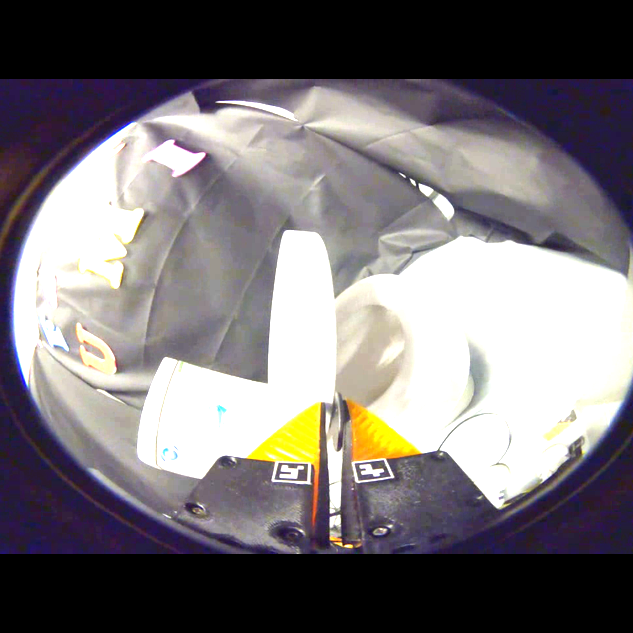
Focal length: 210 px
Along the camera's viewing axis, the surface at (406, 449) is 7 centimeters out.
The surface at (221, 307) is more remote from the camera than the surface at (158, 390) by 56 centimeters.
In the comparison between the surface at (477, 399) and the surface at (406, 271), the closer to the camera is the surface at (477, 399).
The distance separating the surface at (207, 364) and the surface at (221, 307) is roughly 39 centimeters.
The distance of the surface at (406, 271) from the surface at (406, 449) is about 102 centimeters.
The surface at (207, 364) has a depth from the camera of 102 centimeters.
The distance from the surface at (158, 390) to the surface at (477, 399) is 77 centimeters.
